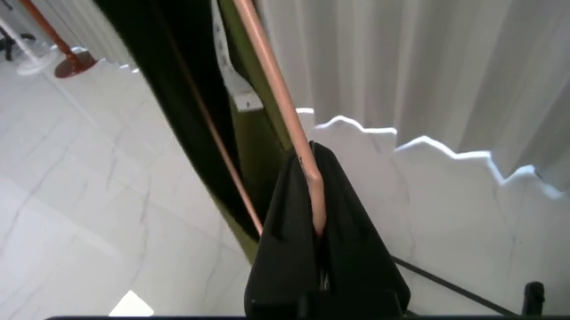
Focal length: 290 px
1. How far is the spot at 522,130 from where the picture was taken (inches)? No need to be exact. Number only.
39
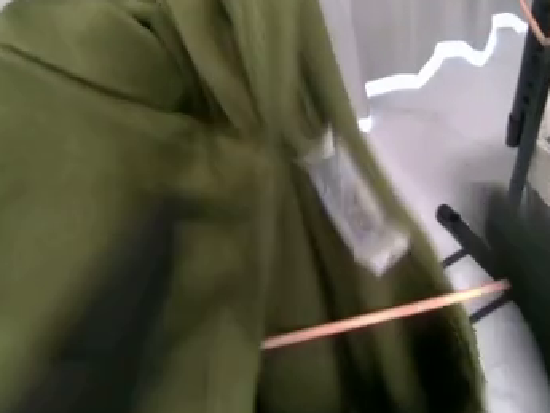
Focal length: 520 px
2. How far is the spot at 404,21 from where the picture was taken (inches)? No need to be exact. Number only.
56
